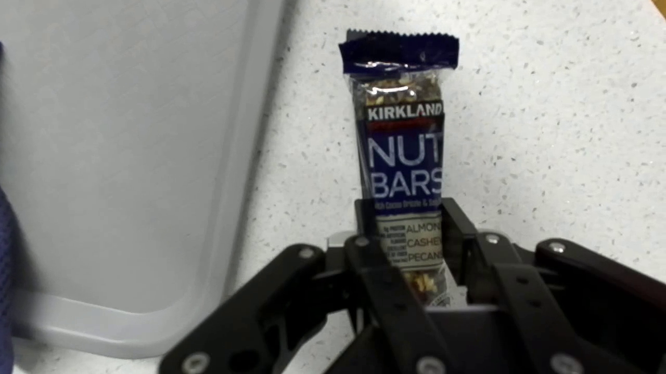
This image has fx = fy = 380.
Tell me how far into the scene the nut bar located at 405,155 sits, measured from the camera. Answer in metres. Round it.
0.15 metres
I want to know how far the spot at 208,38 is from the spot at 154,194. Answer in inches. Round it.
4 inches
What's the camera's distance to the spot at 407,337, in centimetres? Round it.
8 centimetres
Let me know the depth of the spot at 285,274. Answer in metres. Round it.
0.11 metres
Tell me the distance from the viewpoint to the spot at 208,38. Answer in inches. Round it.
8 inches
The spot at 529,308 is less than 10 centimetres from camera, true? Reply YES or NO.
YES
